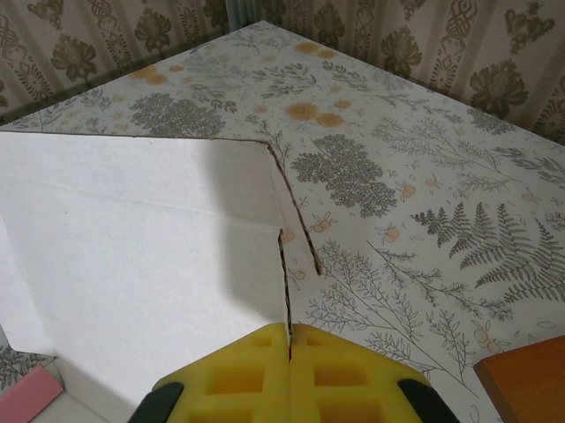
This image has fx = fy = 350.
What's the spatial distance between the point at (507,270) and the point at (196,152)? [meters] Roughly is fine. Best guess: 0.29 m.
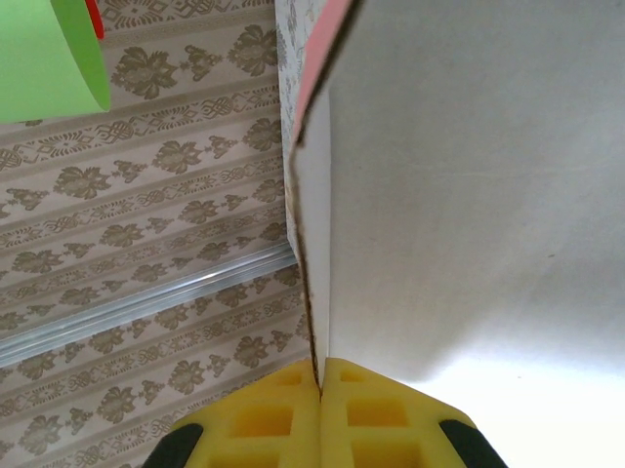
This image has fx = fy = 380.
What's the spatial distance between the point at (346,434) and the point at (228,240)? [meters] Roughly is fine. Best guess: 0.75 m.
